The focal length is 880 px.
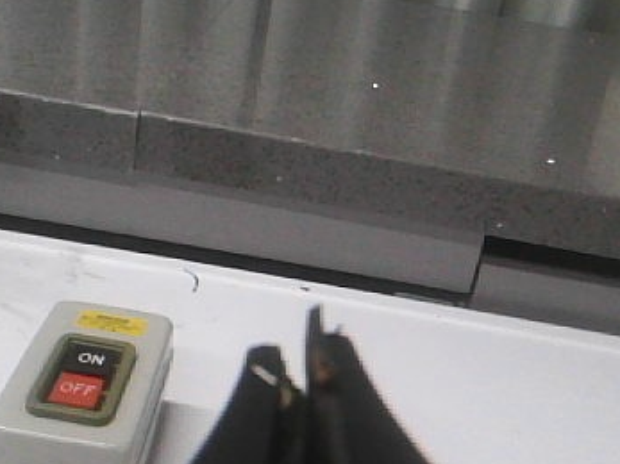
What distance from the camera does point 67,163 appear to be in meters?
0.536

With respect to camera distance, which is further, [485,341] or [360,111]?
[360,111]

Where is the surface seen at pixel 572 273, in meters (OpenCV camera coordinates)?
(0.164, 0.026, 0.561)

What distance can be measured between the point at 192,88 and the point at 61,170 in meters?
0.103

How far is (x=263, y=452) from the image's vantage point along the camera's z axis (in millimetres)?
86

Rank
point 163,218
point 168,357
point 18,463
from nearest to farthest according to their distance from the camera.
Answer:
point 18,463
point 168,357
point 163,218

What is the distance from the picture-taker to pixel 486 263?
1.845ft

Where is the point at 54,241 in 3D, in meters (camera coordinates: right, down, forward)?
(-0.161, 0.006, 0.553)

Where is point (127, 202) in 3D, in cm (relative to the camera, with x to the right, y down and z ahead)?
(-11.6, -1.9, 55.6)

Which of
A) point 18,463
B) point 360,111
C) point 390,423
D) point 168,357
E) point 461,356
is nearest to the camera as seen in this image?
point 390,423

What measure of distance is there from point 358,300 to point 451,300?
65 millimetres

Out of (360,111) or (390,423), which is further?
(360,111)

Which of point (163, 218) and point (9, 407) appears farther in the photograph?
point (163, 218)

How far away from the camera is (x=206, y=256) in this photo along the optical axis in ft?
1.910

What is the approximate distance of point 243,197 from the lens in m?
0.547

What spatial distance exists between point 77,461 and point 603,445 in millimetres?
273

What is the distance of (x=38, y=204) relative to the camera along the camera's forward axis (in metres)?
0.560

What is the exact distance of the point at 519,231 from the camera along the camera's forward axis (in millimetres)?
535

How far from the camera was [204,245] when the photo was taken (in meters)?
0.569

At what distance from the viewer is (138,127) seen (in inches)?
20.51

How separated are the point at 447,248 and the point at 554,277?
0.227 feet

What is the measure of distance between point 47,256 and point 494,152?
28.8 centimetres

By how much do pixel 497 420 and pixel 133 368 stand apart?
0.661ft
